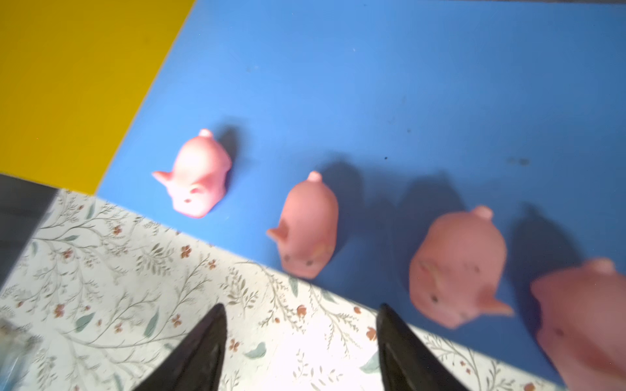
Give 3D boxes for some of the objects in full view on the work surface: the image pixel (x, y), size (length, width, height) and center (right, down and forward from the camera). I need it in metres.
- pink pig toy: [455, 274], [0.047, 0.034, 0.025], [0.062, 0.029, 0.105] m
- pink pig toy: [305, 235], [0.048, 0.031, 0.024], [-0.001, 0.016, 0.119] m
- pink pig toy: [195, 184], [0.043, 0.033, 0.026], [-0.068, -0.010, 0.136] m

